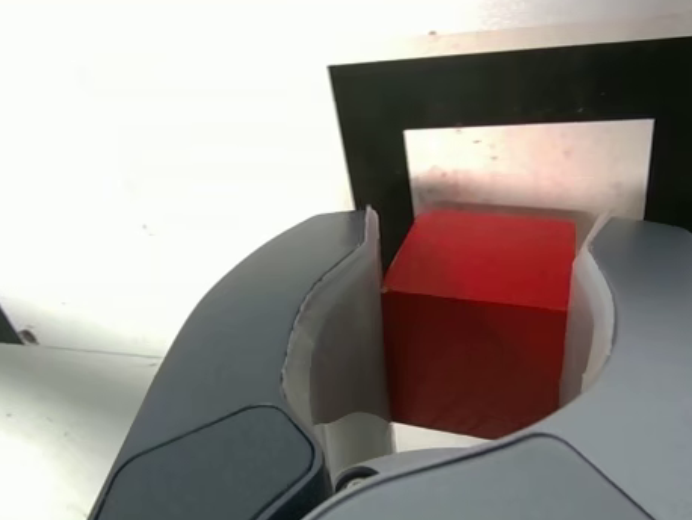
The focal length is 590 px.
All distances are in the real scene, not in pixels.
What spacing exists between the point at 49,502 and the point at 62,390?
0.401 ft

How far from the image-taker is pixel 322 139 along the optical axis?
16.7 centimetres

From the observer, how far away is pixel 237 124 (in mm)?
173

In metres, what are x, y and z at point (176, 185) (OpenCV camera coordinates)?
(-0.054, -0.024, 0.192)

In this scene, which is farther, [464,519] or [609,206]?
[609,206]

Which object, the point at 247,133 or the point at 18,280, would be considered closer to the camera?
the point at 247,133

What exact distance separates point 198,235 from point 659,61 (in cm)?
14.4

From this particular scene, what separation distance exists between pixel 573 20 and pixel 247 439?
115mm

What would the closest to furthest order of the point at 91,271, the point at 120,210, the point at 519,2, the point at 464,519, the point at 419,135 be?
the point at 464,519 < the point at 519,2 < the point at 419,135 < the point at 120,210 < the point at 91,271

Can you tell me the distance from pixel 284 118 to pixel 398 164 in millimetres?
34

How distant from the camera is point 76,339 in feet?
0.839

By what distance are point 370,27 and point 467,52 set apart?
2.5cm

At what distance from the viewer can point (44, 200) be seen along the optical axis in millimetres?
215

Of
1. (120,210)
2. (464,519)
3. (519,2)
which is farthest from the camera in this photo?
(120,210)

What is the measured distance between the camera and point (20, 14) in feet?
0.575

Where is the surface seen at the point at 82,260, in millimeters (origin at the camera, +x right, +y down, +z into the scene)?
(-99, 0, 226)

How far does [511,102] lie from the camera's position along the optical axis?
0.144 metres

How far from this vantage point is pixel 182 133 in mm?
180

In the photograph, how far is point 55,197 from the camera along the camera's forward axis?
0.695ft

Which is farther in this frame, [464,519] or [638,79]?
[638,79]

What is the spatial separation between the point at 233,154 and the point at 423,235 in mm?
68

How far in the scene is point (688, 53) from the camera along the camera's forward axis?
0.415 ft

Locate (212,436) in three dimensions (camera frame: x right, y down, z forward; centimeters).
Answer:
(-1.6, 2.2, 7.3)
